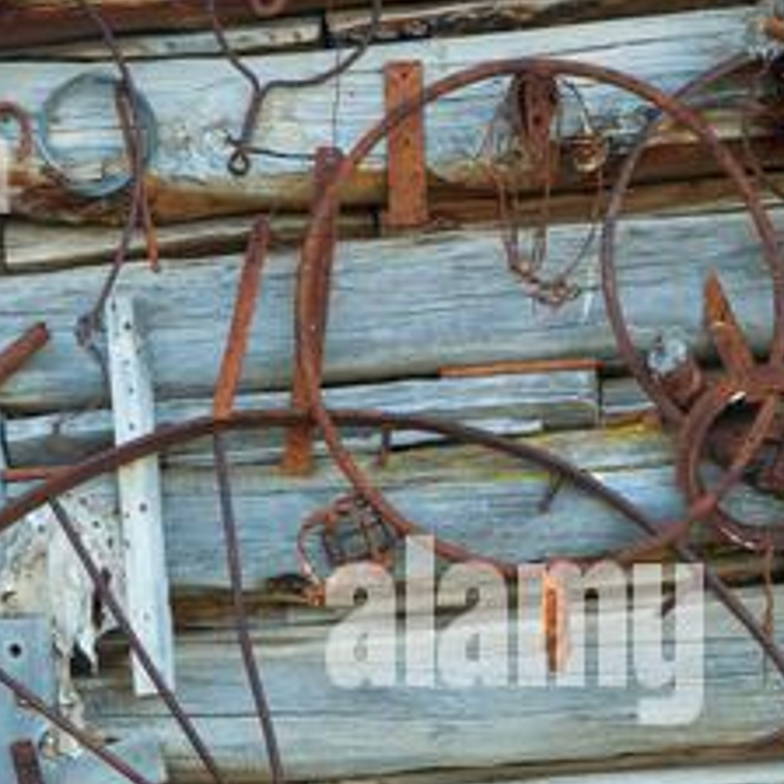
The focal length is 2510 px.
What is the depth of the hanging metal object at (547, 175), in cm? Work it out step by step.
Endpoints: (564, 78), (540, 304)
True size ≈ 34.1 cm
Size in pixels = √((564 - 540)² + (304 - 78)²) = 227 px
Distance = focal length × true size / size in pixels = 2510 × 34.1 / 227 = 377.1 cm
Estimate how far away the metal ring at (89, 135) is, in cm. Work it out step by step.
Endpoints: (96, 72), (96, 199)
True size ≈ 19.1 cm
Size in pixels = 199 - 72 = 127 px
Distance = focal length × true size / size in pixels = 2510 × 19.1 / 127 = 377.5 cm
